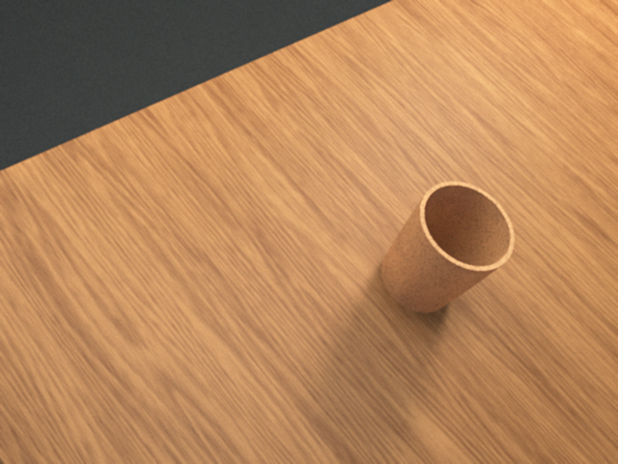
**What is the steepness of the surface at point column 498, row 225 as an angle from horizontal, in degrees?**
around 89°

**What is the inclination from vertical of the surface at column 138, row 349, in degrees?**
around 90°

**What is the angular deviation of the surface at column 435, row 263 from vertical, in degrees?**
around 2°

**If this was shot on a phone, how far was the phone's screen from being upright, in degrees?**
around 56°

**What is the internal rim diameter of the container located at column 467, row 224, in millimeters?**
around 86 mm

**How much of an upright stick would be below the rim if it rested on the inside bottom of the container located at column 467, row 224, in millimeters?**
around 102 mm

